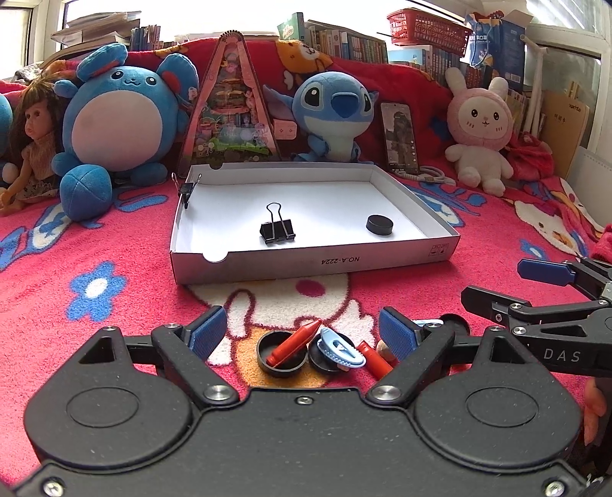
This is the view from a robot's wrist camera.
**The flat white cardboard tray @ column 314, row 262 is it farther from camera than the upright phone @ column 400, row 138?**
no

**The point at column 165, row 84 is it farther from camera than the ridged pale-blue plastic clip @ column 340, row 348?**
yes

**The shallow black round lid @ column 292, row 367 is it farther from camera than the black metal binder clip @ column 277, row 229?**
no

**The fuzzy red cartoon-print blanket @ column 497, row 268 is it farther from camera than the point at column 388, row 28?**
no

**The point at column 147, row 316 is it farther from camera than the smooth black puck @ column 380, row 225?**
no

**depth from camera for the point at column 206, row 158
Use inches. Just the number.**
17.4

